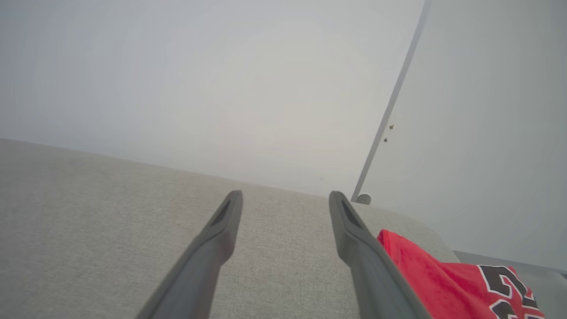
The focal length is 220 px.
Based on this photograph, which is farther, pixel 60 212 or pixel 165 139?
pixel 165 139

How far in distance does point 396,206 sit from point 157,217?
644 mm

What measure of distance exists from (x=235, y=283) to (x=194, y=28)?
18.75 inches

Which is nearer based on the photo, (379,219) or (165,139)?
(379,219)

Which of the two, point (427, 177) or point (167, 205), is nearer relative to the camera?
point (167, 205)

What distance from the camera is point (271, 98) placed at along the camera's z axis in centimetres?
51.5

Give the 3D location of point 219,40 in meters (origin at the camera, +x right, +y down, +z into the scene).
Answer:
(-0.131, -0.250, 0.458)

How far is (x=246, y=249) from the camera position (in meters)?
0.280

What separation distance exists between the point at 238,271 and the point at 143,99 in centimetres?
48.3

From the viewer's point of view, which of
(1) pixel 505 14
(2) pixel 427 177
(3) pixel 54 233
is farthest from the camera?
(2) pixel 427 177

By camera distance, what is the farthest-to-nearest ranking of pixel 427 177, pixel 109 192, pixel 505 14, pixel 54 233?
pixel 427 177 → pixel 505 14 → pixel 109 192 → pixel 54 233

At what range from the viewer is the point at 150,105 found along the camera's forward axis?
1.746ft

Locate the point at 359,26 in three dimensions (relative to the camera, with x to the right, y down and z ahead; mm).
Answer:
(157, -270, 440)

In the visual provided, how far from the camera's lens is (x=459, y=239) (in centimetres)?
70.5

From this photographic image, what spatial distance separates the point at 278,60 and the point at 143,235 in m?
0.405

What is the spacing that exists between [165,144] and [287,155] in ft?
1.056

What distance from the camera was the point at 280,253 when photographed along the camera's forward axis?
0.285 m

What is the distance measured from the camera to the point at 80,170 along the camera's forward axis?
377mm

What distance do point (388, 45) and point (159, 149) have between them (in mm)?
605

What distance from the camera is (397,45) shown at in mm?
459

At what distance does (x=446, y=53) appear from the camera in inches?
18.83

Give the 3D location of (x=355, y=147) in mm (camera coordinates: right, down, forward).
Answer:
(188, -28, 562)

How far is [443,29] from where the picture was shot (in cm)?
45.6
